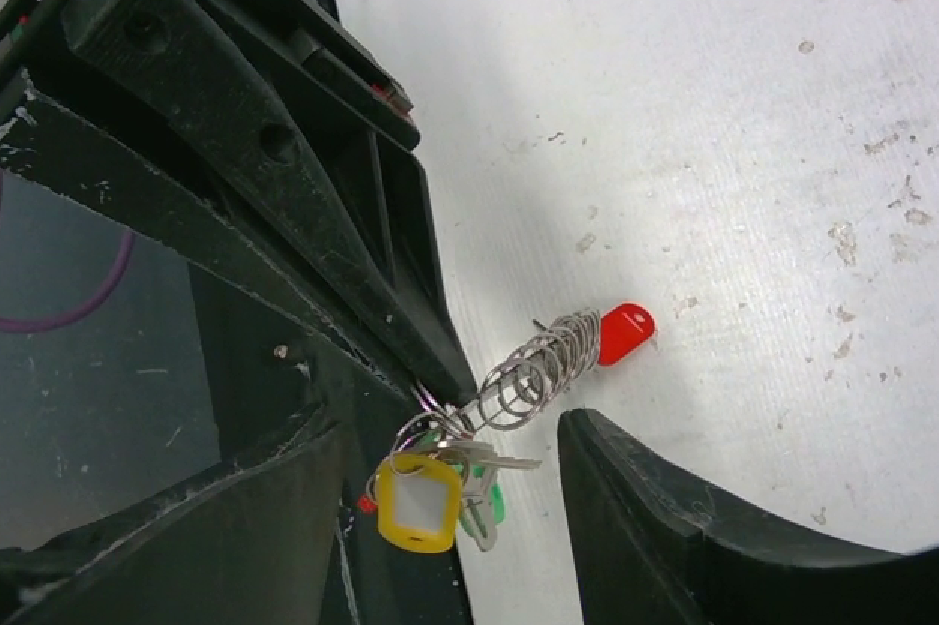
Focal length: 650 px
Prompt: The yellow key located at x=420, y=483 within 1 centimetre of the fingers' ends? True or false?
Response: False

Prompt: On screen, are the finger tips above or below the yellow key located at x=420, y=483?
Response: Above

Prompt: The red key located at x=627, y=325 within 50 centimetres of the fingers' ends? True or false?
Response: True

